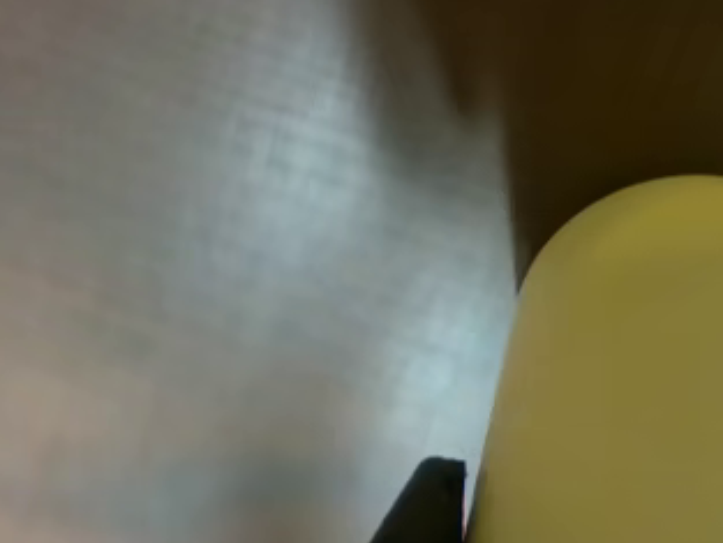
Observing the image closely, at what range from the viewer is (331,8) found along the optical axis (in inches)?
4.45

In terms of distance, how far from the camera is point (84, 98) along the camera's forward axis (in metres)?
0.126

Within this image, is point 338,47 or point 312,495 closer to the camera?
point 338,47

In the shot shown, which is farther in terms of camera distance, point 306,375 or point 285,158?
point 306,375

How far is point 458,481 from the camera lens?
91 millimetres

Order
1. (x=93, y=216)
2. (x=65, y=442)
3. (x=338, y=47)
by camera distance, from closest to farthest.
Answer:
(x=338, y=47)
(x=93, y=216)
(x=65, y=442)

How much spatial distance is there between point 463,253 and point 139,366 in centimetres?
6.8

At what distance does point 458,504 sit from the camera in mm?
86

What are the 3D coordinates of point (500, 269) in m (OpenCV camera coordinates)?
(0.025, 0.000, 0.133)

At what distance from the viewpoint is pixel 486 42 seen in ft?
0.369

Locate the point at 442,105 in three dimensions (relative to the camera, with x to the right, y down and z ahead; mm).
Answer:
(13, -27, 119)

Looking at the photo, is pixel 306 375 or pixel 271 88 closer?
pixel 271 88

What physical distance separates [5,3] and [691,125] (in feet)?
0.356

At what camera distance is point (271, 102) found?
0.401 feet

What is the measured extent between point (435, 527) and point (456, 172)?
0.210ft

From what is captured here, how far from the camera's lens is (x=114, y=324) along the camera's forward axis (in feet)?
0.491

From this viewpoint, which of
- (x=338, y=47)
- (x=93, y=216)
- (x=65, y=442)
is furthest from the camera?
(x=65, y=442)

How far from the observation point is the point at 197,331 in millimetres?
148

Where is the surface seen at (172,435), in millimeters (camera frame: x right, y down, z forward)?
(-38, 34, 163)

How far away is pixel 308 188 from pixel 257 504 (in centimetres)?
7.9

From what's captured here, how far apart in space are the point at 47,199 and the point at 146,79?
3.0 centimetres

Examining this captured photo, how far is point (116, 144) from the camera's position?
0.426 ft

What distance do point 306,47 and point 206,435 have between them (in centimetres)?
8.5
